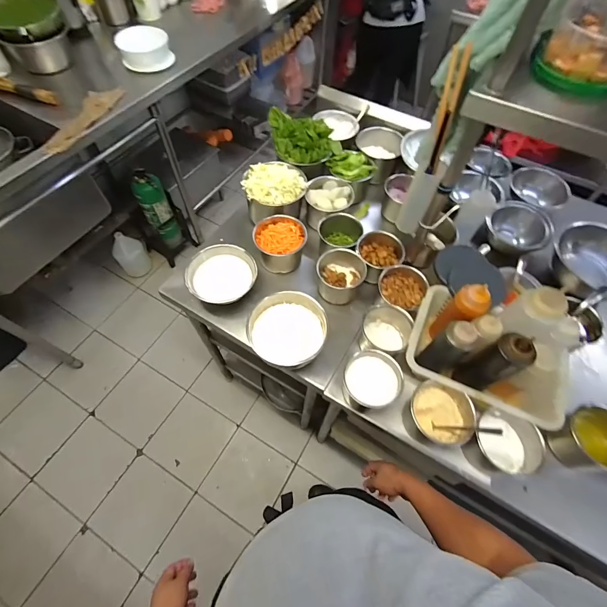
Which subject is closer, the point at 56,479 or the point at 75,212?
the point at 75,212

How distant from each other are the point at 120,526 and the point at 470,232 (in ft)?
5.699

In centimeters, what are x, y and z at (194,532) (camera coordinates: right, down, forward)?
(-44.5, 93.3, 131.2)

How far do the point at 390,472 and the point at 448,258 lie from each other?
0.505m

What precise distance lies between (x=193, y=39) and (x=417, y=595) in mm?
2424

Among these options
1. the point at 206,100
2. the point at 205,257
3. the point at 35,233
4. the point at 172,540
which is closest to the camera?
the point at 205,257

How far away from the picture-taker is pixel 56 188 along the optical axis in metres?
1.151

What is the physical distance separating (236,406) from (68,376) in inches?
33.70

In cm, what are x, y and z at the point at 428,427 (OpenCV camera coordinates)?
(26.2, 25.9, 67.4)

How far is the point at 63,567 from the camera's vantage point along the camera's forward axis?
1294 millimetres

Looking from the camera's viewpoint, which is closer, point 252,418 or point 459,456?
point 459,456

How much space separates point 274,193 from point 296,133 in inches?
8.35

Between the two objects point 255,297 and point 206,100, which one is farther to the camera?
point 206,100

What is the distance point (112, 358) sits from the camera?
1.745 m

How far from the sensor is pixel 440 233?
3.010 feet

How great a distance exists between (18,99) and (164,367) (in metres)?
1.229

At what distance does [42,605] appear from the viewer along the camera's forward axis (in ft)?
4.100

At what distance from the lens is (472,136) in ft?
1.776

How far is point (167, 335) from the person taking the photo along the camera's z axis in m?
1.678

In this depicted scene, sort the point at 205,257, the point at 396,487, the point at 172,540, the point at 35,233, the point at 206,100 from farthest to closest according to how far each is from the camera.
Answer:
the point at 206,100
the point at 172,540
the point at 35,233
the point at 205,257
the point at 396,487

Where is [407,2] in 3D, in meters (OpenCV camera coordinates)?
(0.606, -1.751, 1.875)

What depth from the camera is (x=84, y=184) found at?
1245mm

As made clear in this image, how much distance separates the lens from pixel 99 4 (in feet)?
4.827
